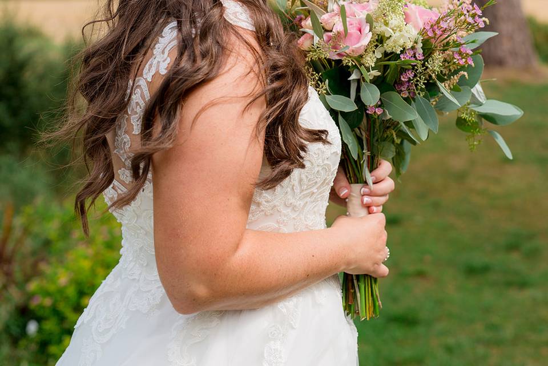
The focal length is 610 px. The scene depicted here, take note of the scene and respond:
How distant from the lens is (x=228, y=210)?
137 cm

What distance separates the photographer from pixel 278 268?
1508 millimetres

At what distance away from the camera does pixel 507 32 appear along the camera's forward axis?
11070 mm

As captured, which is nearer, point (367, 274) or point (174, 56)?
point (174, 56)

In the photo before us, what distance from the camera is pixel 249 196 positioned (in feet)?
4.66

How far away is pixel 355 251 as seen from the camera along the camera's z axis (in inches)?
68.7

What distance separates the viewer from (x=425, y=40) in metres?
1.79

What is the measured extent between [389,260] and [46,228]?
311cm

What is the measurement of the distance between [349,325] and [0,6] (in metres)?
7.81

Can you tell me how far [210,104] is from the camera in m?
1.35

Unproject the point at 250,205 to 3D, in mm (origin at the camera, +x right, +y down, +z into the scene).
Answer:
(-59, 57, 1576)

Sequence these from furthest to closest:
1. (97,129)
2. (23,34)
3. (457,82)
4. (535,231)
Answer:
(23,34) → (535,231) → (457,82) → (97,129)

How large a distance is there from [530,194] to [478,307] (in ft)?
9.25

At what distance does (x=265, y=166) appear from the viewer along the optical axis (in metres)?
1.58

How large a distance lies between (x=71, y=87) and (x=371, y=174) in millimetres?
998

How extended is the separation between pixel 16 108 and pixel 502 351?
5.64 metres

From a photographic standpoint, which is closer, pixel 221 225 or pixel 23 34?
pixel 221 225

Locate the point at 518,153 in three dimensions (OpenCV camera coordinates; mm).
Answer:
(3363, -404, 8422)

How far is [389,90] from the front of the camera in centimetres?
183

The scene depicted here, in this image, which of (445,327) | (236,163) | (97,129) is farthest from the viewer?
(445,327)

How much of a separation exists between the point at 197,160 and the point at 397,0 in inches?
32.9

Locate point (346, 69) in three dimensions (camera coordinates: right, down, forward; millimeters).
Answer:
(219, -341, 1844)
